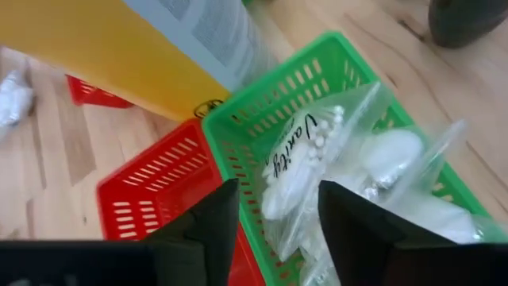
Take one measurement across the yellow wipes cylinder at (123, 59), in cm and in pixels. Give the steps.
Real span ≈ 15.1 cm
Endpoints: (42, 59), (271, 59)
Span in the image = 271 − 42 = 229 px
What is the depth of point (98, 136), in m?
0.319
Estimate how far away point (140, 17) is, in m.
0.111
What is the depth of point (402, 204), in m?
0.123
